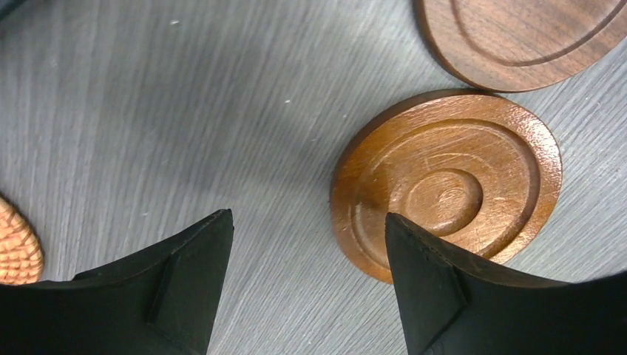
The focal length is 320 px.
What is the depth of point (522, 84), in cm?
13.1
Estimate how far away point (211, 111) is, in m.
0.140
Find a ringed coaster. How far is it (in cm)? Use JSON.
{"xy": [451, 162], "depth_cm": 14.7}
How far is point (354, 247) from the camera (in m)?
0.169
